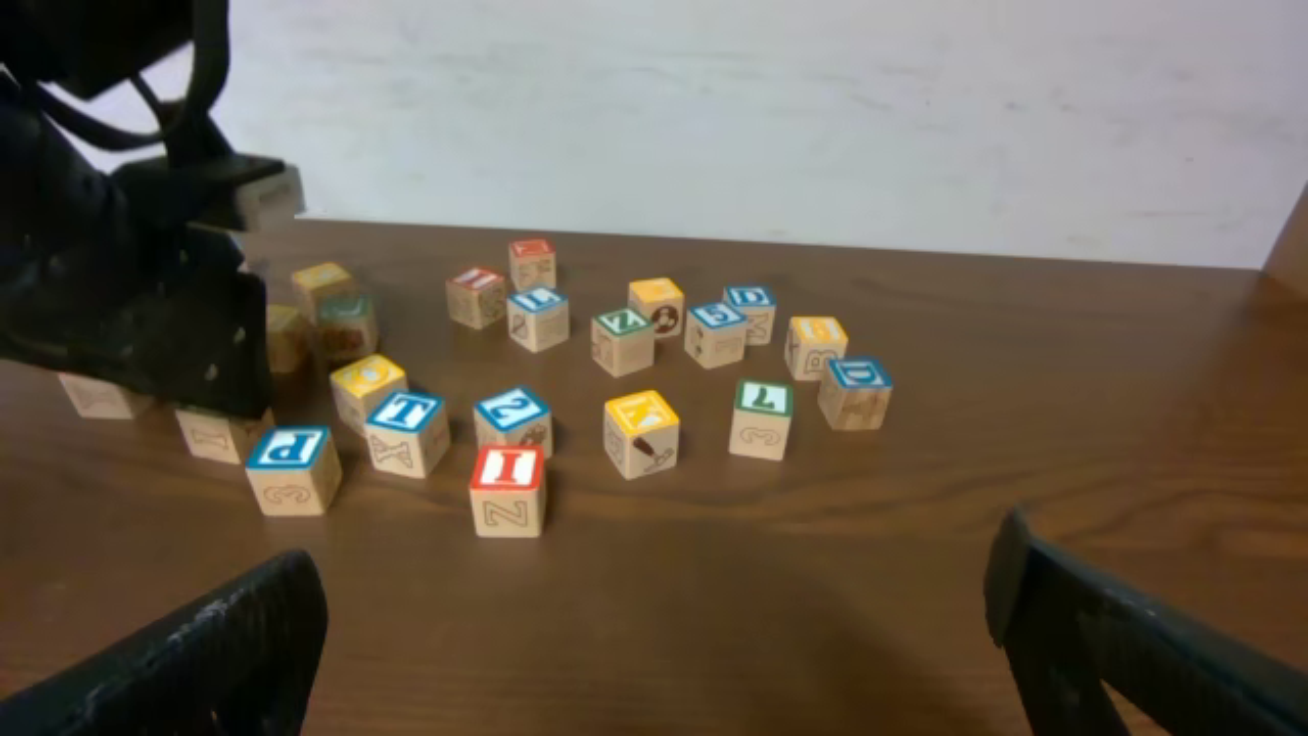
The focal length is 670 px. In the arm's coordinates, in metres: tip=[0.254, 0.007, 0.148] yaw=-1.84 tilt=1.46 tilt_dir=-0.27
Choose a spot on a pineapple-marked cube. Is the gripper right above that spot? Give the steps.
Pineapple-marked cube: at (538, 307)
Where the gripper would land: below the image
Error right in the image ~ -0.070 m
Error up in the image ~ 0.319 m
Image right, in the arm's axes = (cos(yaw), sin(yaw)) = (cos(-1.84), sin(-1.84)) = (-0.266, -0.964)
Image up, in the arm's axes = (-sin(yaw), cos(yaw)) = (0.964, -0.266)
Move = error right * image right + error up * image up = -0.070 * (-0.266, -0.964) + 0.319 * (0.964, -0.266) = (0.326, -0.017) m
Goal = tip + move = (0.254, 0.007) + (0.326, -0.017) = (0.580, -0.010) m
Distance to move = sqrt(0.326**2 + (-0.017)**2) = 0.326 m
Lined up (within 0.02 m)? 0.326 >= 0.02, so no
